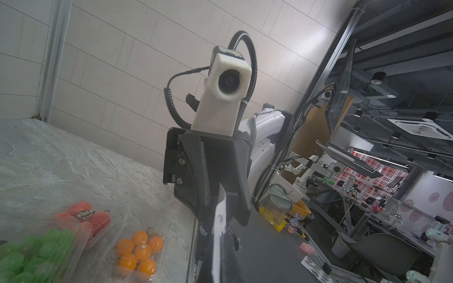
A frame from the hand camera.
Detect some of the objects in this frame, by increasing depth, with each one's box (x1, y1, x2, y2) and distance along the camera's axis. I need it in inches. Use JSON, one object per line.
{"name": "green ball", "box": [39, 242, 58, 258], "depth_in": 8.0}
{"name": "green ball", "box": [42, 229, 60, 243], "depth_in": 8.8}
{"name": "orange ball", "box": [117, 254, 137, 276], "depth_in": 11.1}
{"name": "orange ball", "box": [137, 259, 156, 281], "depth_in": 11.3}
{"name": "clear plastic container", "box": [102, 224, 168, 282], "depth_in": 11.9}
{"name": "orange ball", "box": [115, 239, 134, 256], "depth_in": 12.0}
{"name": "orange ball", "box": [134, 244, 151, 261], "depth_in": 12.0}
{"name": "clear plastic container", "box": [54, 200, 119, 250], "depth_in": 12.7}
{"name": "red ball", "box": [87, 211, 110, 235], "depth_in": 12.8}
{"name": "orange ball", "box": [132, 231, 148, 247], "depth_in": 13.0}
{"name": "orange ball", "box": [149, 236, 163, 254], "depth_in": 13.3}
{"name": "clear plastic container", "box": [260, 195, 292, 226], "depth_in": 26.1}
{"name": "yellow plastic bin", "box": [288, 200, 311, 219], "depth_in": 35.6}
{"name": "gray chair", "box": [339, 233, 421, 276], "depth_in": 41.6}

